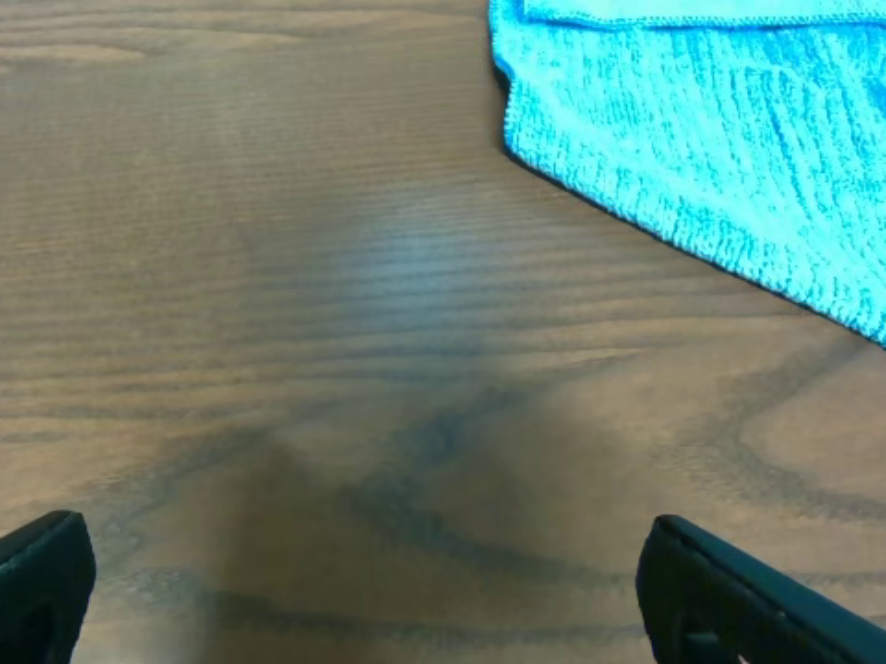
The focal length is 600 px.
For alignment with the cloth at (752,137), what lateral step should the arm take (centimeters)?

right: 16.7

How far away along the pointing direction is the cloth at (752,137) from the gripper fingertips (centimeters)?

19.4

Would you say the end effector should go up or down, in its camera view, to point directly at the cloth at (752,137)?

up

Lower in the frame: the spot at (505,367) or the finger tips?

the finger tips

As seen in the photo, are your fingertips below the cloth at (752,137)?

yes

